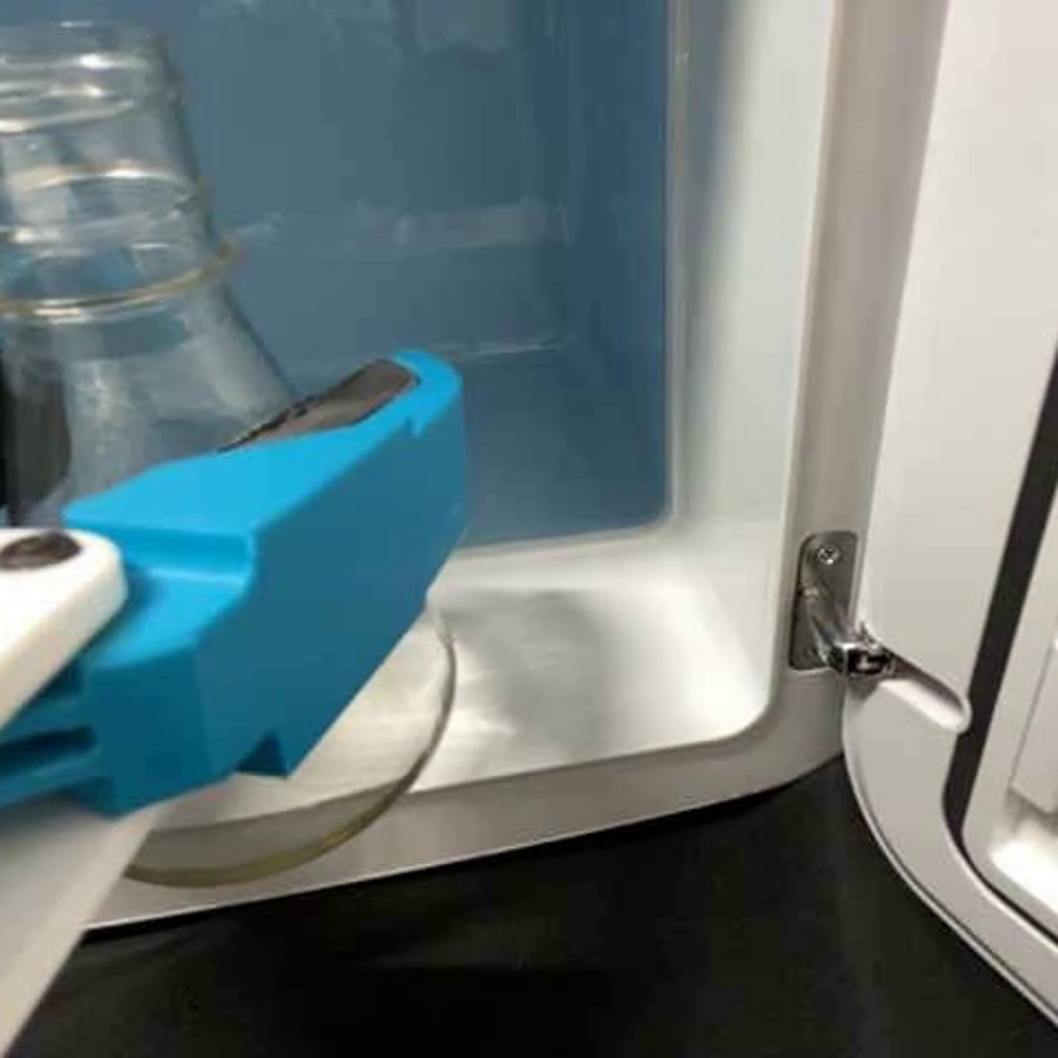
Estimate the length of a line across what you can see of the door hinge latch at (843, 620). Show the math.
Physical span ≈ 2.8 cm
Opposite edges: (843, 532), (843, 675)
Apparent span = 675 − 532 = 143 px
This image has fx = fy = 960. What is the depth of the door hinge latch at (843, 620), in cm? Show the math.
Distance = focal length × physical span ÷ apparent span = 960 × 2.8 ÷ 143 = 18.8 cm
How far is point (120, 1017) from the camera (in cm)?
19.3
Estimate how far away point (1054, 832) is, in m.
0.17
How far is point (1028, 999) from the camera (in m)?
0.19
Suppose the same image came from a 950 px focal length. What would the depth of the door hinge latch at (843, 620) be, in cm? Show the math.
Distance = focal length × physical span ÷ apparent span = 950 × 2.8 ÷ 143 = 18.6 cm
